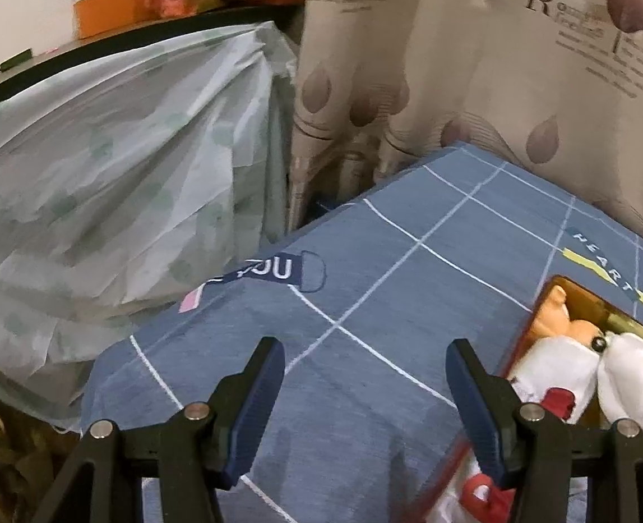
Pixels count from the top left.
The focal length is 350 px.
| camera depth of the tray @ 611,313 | 20 centimetres |
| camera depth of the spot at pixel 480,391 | 8 centimetres |
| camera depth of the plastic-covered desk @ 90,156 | 45 centimetres |
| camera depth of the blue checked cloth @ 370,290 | 28 centimetres |
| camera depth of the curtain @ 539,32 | 33 centimetres |
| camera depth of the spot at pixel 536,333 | 20 centimetres |
